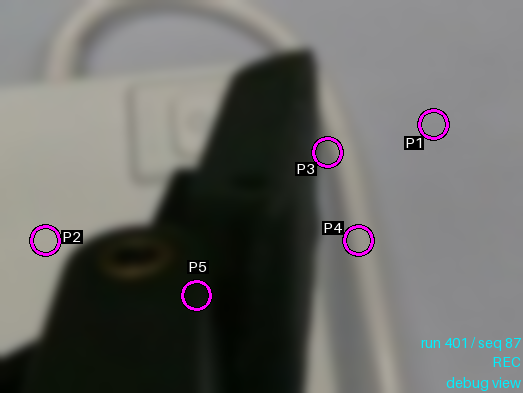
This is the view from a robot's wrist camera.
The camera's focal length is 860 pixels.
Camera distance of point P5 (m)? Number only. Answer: 0.072
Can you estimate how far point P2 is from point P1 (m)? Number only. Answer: 0.113
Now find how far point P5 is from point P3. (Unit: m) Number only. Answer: 0.180
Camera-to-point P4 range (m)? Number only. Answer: 0.231
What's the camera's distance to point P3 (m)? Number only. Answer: 0.249
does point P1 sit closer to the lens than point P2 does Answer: no
